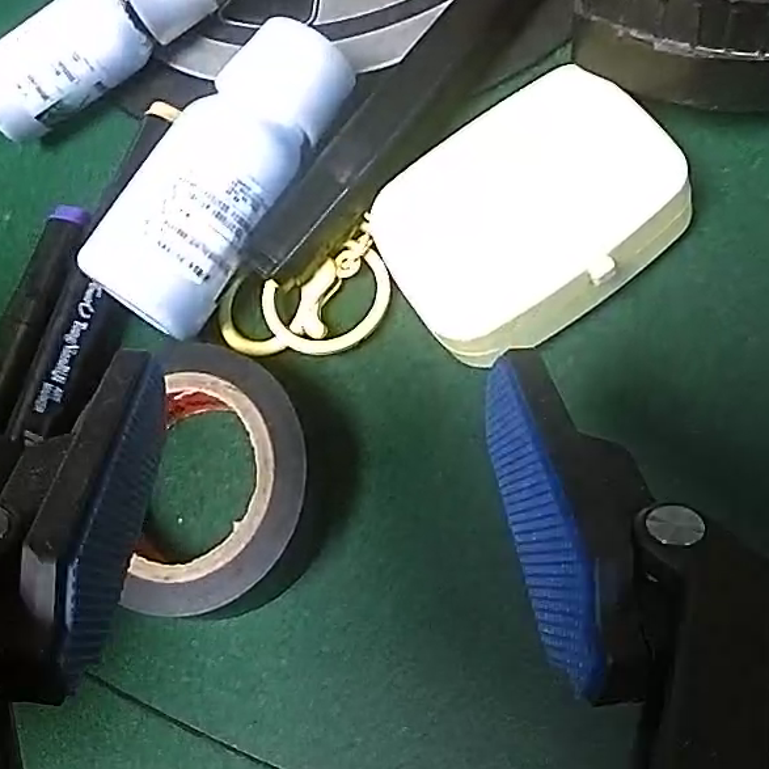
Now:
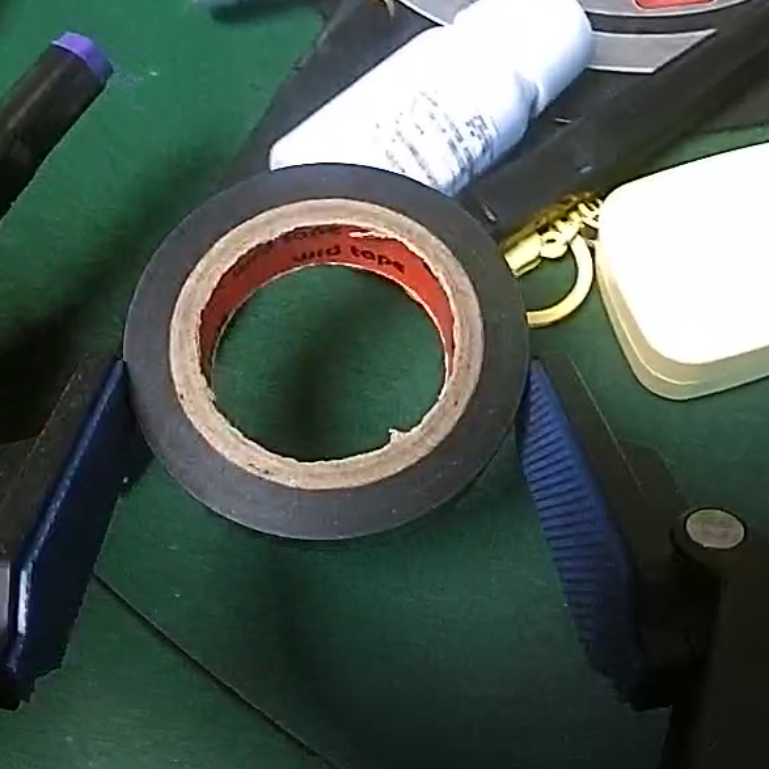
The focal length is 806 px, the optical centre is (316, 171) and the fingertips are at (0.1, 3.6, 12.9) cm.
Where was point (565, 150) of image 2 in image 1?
[326, 175]
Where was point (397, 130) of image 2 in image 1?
[165, 220]
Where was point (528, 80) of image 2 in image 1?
[282, 123]
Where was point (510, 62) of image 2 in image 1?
[258, 115]
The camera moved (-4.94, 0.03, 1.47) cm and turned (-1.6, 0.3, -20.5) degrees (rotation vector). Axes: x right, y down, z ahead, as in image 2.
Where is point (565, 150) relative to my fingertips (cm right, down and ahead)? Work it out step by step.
Same point in image 1: (326, 175)
Lens distortion: small
With the camera's turn undone = (326, 175) rotated by (1.6, -0.3, 20.5) degrees = (324, 155)
Disparity in x = 324 - 565 = -241 px
Pixels from centre = 324 - 316 = 8 px
Depth = (focal length · move right - pixels from centre · move ahead) / disparity = (806 · (-4.94) - 8 · 1.47) / (-241) = (-3981.64 - 11.76) / (-241) = -3993.4 / (-241) = 16.6 cm
Right of the camera ≈ 5.3 cm
Down from the camera ≈ -0.5 cm
Offset = (right, down, depth) - fingertips = (5.3, -0.5, 16.6) - (0.1, 3.6, 12.9) = (5.2, -4.1, 3.7) cm
Between the fingers? no
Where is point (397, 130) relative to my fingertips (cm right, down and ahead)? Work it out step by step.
Same point in image 1: (165, 220)
Lens distortion: small
With the camera's turn undone = (165, 220) rotated by (1.6, -0.3, 20.5) degrees = (157, 141)
Disparity in x = 157 - 397 = -240 px
Pixels from centre = 157 - 316 = -159 px
Depth = (focal length · move right - pixels from centre · move ahead) / disparity = (806 · (-4.94) - (-159) · 1.47) / (-240) = (-3981.64 - (-233.73)) / (-240) = -3747.91 / (-240) = 15.6 cm
Right of the camera = (x - centre x) · depth / focal length = (397 - 316) · 15.6 / 806 = 1.6 cm
Down from the camera = (y - centre y) · depth / focal length = (130 - 171) · 15.6 / 806 = -0.8 cm
Offset = (right, down, depth) - fingertips = (1.6, -0.8, 15.6) - (0.1, 3.6, 12.9) = (1.5, -4.4, 2.7) cm
Between the fingers? no
